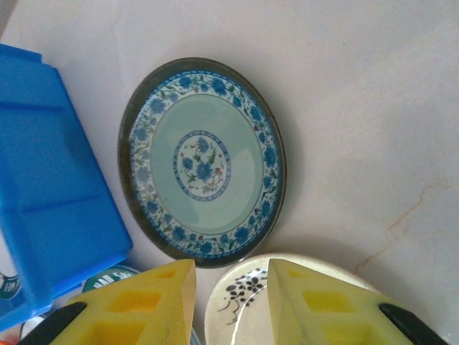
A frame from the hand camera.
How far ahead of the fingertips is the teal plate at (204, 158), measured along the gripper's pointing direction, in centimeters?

12.6

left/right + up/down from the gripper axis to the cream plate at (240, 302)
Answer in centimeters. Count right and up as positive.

(0.7, -11.1)

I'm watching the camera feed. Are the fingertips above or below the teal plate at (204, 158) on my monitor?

below

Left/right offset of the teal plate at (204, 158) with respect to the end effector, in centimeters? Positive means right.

-2.1

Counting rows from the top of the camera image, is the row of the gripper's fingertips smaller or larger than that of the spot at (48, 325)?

smaller

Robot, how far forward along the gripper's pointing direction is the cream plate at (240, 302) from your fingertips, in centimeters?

7.7

